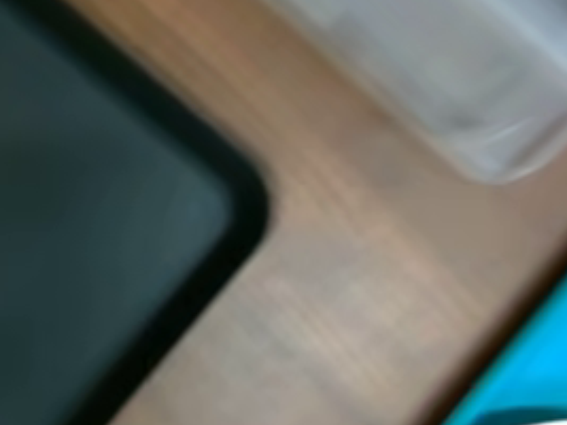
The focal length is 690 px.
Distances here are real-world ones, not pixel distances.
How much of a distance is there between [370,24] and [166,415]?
0.19 metres

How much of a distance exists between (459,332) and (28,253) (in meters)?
0.19

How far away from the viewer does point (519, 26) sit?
0.740ft

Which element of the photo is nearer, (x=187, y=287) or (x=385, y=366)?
(x=187, y=287)

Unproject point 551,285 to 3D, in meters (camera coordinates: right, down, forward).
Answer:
(0.116, 0.033, 0.335)

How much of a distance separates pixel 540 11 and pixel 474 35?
0.336 ft

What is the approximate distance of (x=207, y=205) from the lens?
0.974 feet

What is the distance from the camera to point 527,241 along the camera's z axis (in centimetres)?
33.4

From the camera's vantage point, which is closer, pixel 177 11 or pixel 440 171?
pixel 177 11

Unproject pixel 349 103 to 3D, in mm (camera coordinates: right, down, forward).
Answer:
(27, -49, 320)

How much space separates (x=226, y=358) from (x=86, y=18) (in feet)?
0.53

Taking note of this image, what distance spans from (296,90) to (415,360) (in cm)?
12.9

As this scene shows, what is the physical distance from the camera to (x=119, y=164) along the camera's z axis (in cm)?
29.0

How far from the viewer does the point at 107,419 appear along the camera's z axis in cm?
27.9

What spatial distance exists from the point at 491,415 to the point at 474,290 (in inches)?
2.15

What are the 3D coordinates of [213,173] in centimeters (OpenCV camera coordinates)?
(-3.1, -1.7, 29.9)

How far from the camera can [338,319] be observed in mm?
309

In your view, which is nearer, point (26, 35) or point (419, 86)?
point (26, 35)

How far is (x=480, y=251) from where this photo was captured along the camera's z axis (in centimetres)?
32.8

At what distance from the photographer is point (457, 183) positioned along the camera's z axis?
0.33 metres

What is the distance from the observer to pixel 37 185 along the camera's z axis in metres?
0.28
